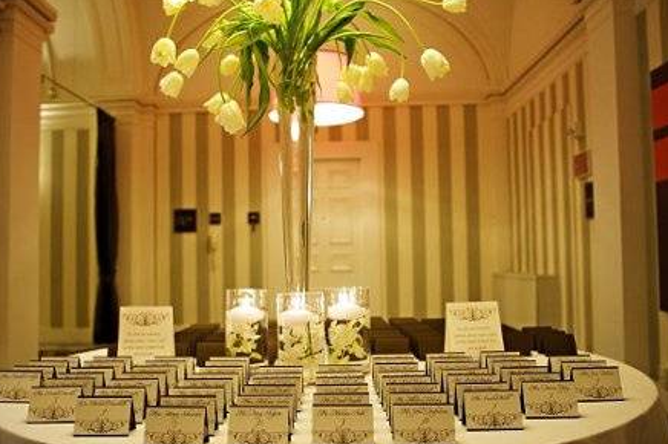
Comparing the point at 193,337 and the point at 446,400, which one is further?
the point at 193,337

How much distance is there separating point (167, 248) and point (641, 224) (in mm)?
4892

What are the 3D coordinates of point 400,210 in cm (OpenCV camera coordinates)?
(74, -13, 707)

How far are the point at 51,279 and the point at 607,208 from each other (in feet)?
19.0

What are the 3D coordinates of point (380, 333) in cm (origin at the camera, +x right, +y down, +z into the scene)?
(15, 36, 207)

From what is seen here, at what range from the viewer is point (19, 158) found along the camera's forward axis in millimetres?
3962

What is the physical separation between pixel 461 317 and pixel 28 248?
3.32 metres

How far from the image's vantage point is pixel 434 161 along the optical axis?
7.10 m

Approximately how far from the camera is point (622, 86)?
385 cm

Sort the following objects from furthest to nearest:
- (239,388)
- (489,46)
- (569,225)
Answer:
(489,46), (569,225), (239,388)

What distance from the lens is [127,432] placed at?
1.08 m

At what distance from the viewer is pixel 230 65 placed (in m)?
1.57

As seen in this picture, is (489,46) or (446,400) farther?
(489,46)

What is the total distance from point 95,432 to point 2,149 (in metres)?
3.35

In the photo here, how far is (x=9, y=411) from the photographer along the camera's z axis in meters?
1.27

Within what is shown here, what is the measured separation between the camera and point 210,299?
698cm

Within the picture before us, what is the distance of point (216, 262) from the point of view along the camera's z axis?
22.9 ft

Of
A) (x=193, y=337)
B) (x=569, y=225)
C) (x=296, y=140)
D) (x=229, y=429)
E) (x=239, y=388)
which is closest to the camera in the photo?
(x=229, y=429)

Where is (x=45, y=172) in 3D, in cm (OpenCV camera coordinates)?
(-328, -57, 706)

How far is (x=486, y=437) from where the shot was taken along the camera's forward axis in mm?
1059

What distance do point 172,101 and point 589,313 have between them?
15.6 feet

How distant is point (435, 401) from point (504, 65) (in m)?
6.35

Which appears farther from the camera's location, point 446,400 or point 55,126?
point 55,126
